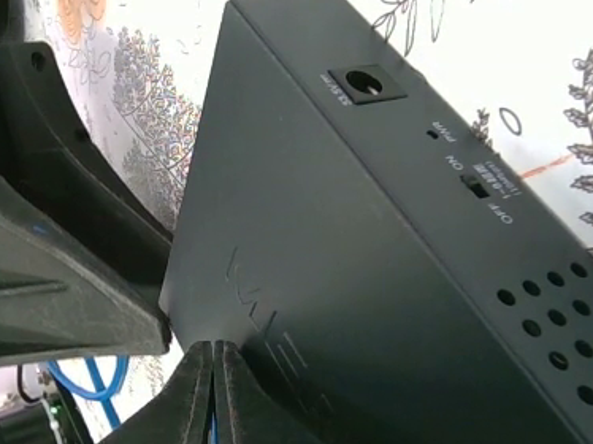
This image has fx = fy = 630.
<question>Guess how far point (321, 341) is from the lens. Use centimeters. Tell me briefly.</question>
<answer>From where the picture was taken, point (321, 341) is about 10.9 cm away.</answer>
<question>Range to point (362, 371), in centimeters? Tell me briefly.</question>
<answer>The distance from the camera to point (362, 371) is 10.0 cm.</answer>
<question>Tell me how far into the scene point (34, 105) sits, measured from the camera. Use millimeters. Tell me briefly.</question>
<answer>The camera is separated from point (34, 105) by 212 mm.</answer>
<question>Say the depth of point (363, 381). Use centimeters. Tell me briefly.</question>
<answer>Measured from the camera, point (363, 381) is 10.1 cm away.</answer>
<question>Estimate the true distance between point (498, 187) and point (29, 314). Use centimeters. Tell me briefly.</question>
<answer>Between point (498, 187) and point (29, 314), the distance is 15.0 cm.</answer>
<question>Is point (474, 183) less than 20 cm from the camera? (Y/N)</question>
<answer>Y</answer>
